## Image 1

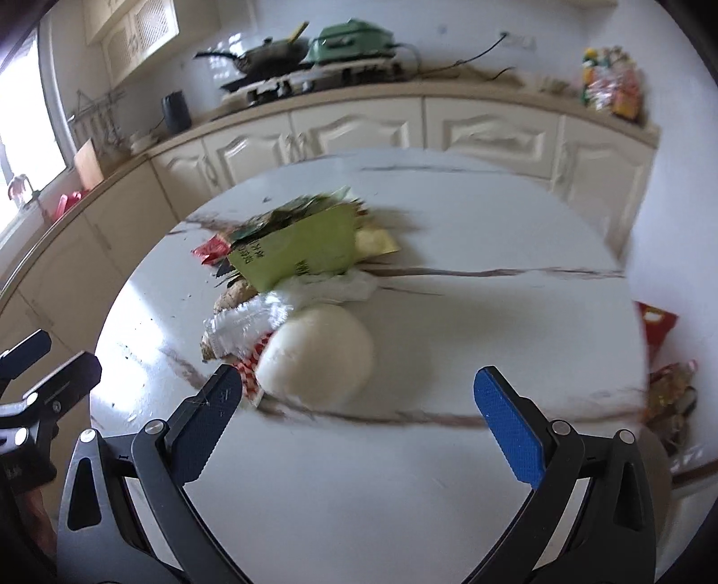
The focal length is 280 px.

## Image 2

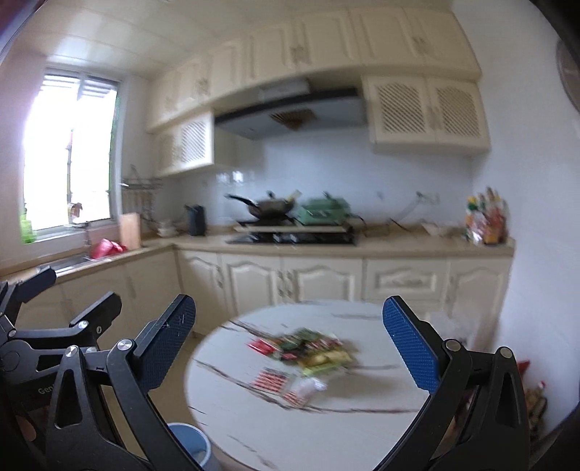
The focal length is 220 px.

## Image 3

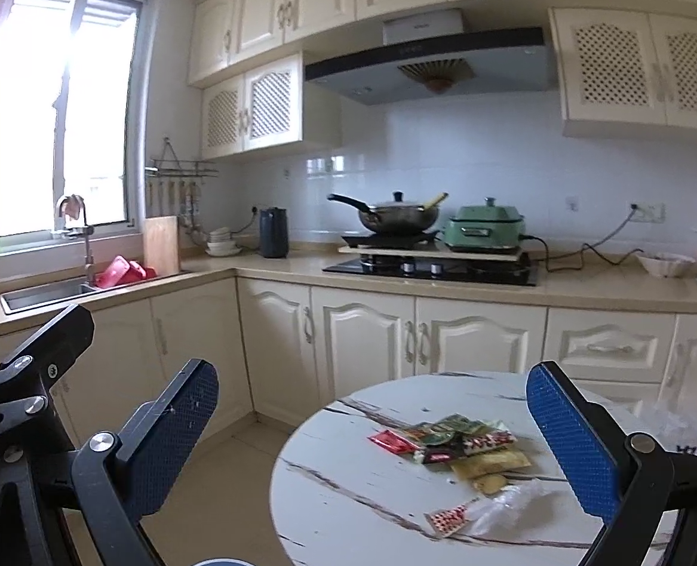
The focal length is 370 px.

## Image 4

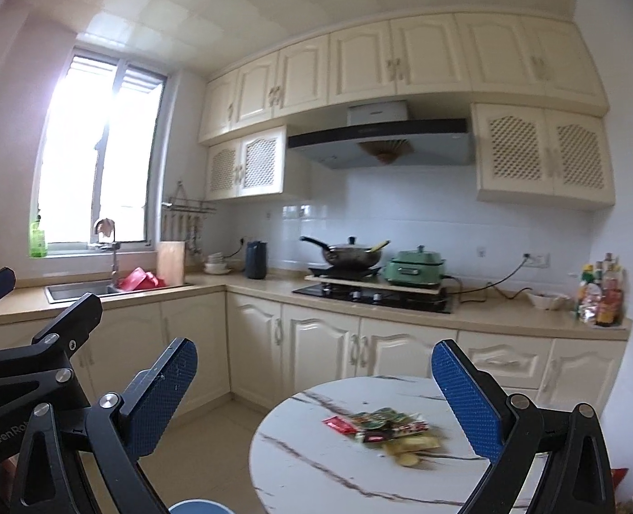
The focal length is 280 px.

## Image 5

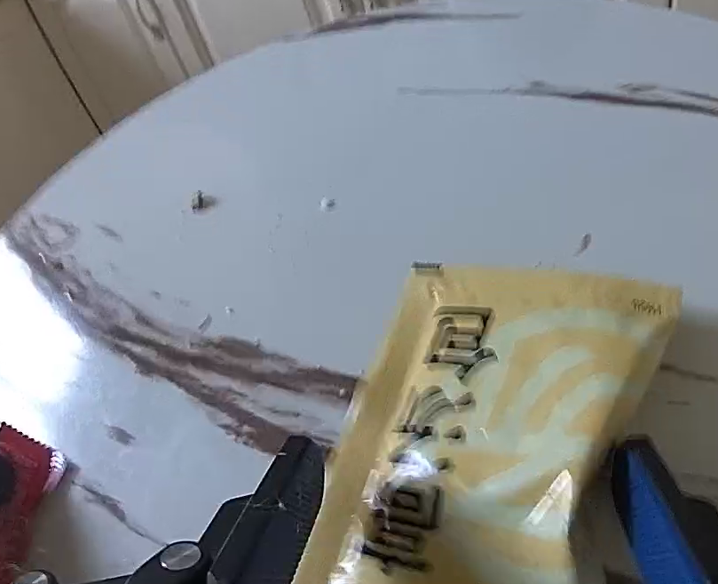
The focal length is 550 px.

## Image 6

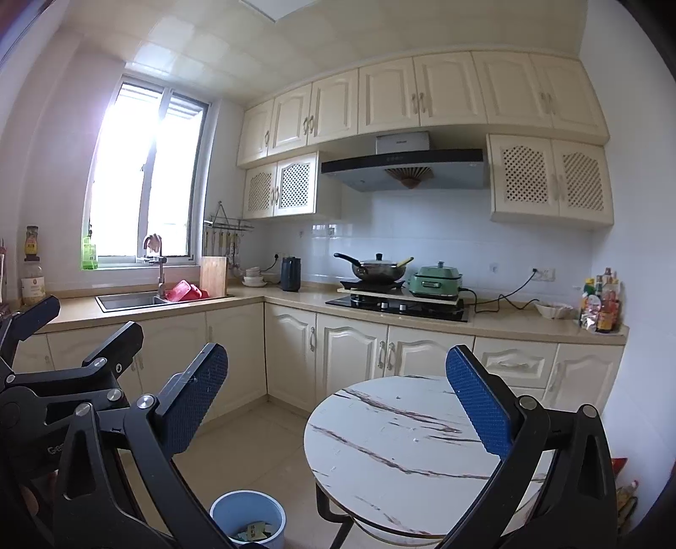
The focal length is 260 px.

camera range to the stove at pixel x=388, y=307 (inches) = 52.1
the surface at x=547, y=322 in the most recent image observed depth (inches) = 38.4
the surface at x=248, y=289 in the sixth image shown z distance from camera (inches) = 68.9
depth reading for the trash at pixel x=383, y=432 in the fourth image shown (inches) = 16.7
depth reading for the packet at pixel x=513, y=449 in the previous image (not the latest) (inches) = 4.0
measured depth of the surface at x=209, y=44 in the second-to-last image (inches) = 34.4
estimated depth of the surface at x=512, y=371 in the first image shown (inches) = 5.6
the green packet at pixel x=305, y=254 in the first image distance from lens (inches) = 6.6
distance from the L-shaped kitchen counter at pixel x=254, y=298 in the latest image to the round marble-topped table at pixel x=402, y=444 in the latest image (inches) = 49.5
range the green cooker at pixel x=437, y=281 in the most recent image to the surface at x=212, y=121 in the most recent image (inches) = 80.8
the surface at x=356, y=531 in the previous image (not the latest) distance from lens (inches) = 4.4
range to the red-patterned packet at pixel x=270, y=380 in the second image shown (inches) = 14.0
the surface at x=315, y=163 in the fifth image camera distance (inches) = 8.4
